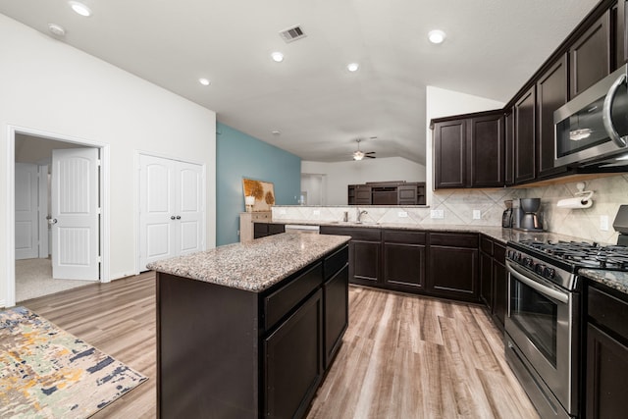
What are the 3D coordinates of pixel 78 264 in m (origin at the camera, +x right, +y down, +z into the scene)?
(-3.52, 0.82, 3.68)

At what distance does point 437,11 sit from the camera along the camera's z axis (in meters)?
2.19

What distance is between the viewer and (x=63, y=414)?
4.50ft

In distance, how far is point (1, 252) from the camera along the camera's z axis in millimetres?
2697

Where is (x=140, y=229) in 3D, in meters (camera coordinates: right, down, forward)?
(-2.86, 0.32, 4.05)

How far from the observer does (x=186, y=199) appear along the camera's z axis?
4828mm

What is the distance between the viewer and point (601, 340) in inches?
39.7

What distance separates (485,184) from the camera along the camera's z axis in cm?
297

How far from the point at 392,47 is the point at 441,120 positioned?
109 cm

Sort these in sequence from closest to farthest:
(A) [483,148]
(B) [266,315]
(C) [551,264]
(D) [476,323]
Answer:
(B) [266,315] < (C) [551,264] < (D) [476,323] < (A) [483,148]

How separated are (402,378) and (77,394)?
2.08 metres

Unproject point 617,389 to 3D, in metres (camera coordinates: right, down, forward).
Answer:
(1.15, 0.68, 0.93)

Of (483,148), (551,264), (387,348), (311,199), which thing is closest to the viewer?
(551,264)

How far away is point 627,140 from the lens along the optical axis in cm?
117

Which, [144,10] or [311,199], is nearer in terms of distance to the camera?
[144,10]

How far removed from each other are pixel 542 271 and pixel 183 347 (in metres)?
1.93

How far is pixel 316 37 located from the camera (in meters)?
2.90

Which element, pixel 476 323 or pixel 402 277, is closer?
pixel 476 323

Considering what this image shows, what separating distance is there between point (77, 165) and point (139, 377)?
3.53 m

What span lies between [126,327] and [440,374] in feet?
9.05

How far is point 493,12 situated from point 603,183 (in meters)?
1.63

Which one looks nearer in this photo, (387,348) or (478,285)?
(387,348)

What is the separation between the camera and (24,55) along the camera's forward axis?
2.85 metres
